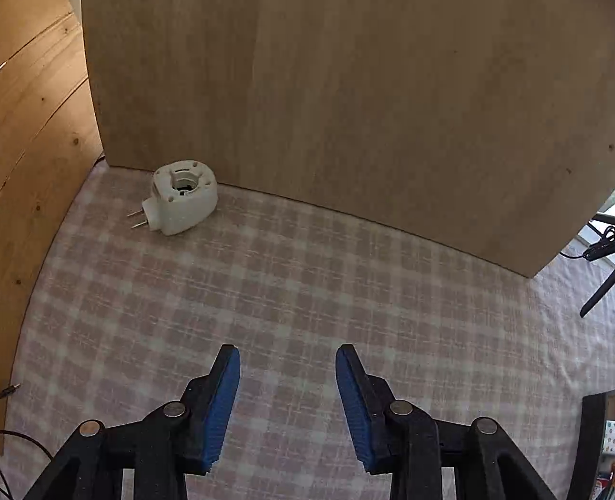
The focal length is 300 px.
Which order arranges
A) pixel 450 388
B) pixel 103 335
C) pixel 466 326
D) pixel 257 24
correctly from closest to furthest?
pixel 257 24 < pixel 103 335 < pixel 450 388 < pixel 466 326

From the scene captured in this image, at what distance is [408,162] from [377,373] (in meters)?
0.185

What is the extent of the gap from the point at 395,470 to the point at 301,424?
0.168 metres

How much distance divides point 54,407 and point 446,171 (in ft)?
1.371

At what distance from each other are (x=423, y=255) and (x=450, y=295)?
0.168 feet

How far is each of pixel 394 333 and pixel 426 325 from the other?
0.037 m

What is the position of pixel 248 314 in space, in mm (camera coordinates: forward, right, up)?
(239, -49, -54)

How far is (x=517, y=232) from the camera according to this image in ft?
0.876

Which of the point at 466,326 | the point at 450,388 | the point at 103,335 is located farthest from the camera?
the point at 466,326

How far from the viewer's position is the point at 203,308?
23.5 cm

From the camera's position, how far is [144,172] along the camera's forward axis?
289 millimetres

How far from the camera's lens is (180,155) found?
0.267 meters

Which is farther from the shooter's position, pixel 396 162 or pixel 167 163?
pixel 167 163

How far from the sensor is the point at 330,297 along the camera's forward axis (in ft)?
0.848

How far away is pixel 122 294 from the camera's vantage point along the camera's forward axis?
226 mm

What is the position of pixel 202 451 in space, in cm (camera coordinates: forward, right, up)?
(5.8, -2.6, -5.1)

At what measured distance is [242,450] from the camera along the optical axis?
18.7 cm

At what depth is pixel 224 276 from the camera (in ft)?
0.824

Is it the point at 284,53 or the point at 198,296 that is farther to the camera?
the point at 198,296

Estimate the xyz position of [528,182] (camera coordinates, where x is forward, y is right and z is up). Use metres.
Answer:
(0.220, 0.214, 0.070)

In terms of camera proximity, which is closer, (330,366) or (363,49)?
(363,49)

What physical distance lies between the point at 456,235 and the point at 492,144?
0.376ft

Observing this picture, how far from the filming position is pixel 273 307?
0.246 m
